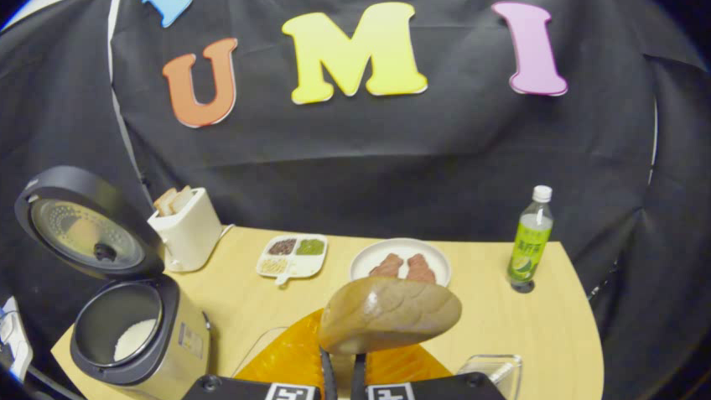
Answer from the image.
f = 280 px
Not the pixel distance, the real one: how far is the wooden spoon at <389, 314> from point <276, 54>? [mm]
773 mm
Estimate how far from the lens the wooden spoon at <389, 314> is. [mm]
67 mm
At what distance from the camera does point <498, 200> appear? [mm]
675 mm
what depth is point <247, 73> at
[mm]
651 mm
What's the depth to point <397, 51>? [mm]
574 mm
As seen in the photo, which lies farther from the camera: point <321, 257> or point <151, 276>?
point <321, 257>
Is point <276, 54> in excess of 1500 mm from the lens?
no
